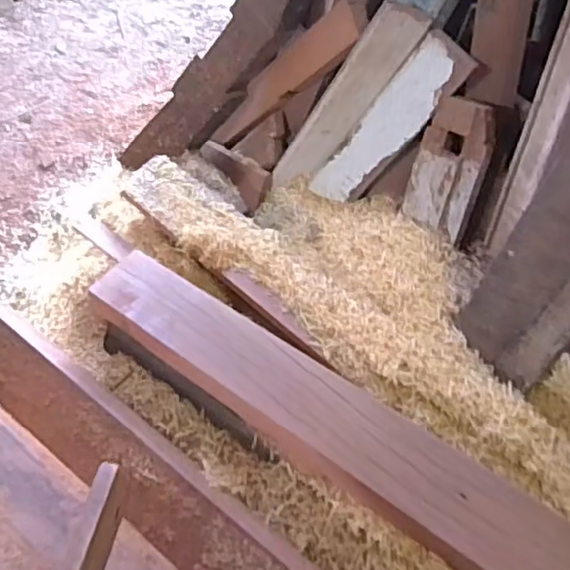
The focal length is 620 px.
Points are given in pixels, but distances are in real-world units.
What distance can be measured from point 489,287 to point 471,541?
1.213ft

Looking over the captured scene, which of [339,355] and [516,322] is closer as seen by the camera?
[516,322]

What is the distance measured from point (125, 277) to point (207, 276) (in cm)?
22.6

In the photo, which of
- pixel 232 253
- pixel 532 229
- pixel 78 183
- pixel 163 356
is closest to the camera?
pixel 532 229

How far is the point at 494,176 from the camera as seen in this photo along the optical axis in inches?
48.26

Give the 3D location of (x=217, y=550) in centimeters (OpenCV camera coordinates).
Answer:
(-10.0, 36.9, 94.9)

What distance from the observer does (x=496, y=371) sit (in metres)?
1.07

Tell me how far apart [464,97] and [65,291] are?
0.97 m

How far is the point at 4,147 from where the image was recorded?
2.06 m

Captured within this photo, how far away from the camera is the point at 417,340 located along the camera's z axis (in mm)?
1084

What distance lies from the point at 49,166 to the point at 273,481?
1.43m

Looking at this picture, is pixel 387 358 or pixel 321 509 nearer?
pixel 321 509

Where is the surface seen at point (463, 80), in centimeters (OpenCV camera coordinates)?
(32.7, -38.2, 112.1)

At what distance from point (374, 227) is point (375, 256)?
83 millimetres

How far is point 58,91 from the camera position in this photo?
2208 millimetres

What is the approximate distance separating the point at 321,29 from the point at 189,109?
16.93 inches

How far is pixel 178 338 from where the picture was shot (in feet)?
3.44

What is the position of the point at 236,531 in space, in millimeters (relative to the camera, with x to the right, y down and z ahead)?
(-73, 339, 939)

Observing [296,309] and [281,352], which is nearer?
[281,352]

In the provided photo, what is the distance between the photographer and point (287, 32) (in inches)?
50.94

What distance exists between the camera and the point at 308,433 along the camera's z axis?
0.96m

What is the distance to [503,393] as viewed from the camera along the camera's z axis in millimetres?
1027

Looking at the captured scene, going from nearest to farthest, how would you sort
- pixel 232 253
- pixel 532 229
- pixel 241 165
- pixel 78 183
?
1. pixel 532 229
2. pixel 232 253
3. pixel 241 165
4. pixel 78 183
